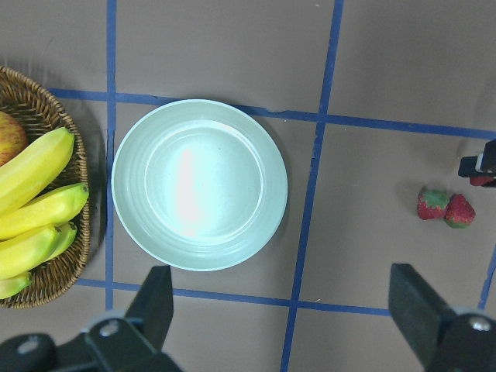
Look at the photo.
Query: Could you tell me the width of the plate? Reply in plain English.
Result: Best guess: 7.7 in.
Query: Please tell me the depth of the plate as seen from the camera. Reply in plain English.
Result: I'd estimate 16.6 in.
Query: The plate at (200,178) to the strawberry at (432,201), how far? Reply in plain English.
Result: Approximately 10.4 in.
